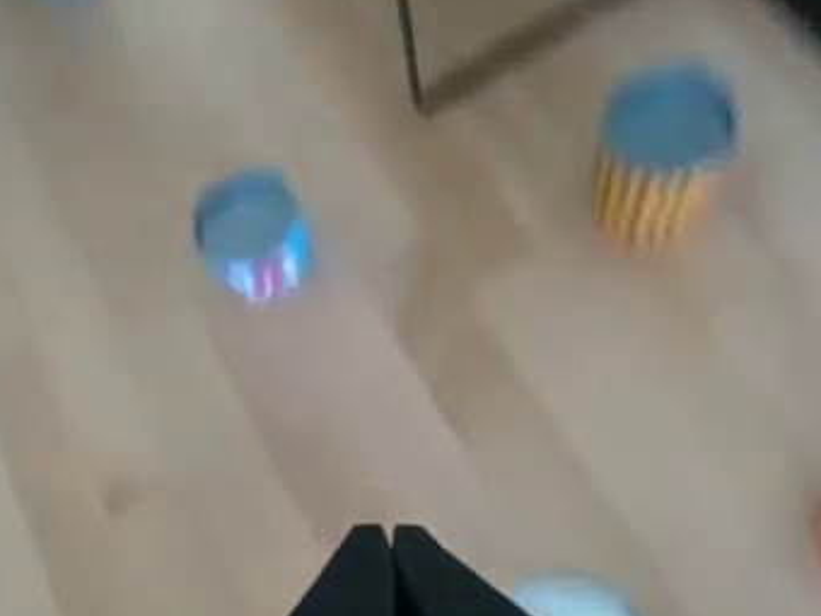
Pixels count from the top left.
35 millimetres: is the small blue can @ <249, 221> wider than that? Return a boolean. true
